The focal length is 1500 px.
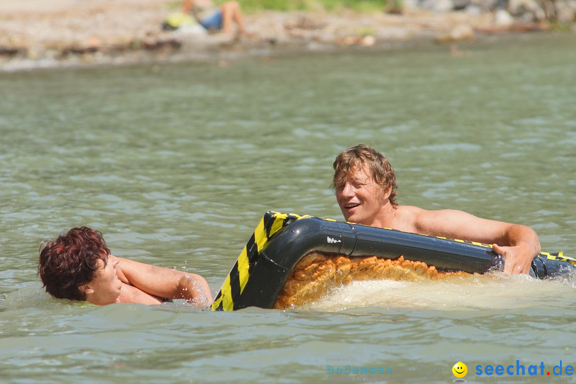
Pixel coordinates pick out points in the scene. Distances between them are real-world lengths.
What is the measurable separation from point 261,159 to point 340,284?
9.32m

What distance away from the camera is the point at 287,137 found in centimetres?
1978

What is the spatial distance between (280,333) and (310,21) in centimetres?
3309

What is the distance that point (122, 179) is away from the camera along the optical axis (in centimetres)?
1627

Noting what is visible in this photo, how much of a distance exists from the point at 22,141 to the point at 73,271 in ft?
37.1

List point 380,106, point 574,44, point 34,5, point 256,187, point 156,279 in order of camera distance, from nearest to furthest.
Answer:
1. point 156,279
2. point 256,187
3. point 380,106
4. point 574,44
5. point 34,5

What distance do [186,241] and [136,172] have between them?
439 centimetres

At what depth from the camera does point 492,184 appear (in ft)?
50.1

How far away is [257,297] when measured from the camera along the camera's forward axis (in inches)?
321

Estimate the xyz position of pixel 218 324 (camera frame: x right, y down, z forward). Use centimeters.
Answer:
(-38, 71, 812)

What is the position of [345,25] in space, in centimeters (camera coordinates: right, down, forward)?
(155, -446, 4031)

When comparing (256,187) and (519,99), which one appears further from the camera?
(519,99)

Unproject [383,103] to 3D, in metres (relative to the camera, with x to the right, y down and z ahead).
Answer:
(1.50, -1.38, 23.47)

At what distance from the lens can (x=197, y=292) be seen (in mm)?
9078

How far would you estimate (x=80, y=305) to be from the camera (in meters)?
9.03

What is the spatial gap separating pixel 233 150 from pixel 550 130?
161 inches

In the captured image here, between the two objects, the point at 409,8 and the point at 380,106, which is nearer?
the point at 380,106

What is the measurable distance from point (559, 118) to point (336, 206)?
6992mm

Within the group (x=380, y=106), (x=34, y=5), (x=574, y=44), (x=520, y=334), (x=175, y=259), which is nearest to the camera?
(x=520, y=334)

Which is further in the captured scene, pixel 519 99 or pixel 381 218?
pixel 519 99

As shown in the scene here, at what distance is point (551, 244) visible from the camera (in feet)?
38.7

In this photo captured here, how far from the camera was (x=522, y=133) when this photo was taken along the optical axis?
19.2 metres

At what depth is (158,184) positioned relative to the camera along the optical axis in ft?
52.3
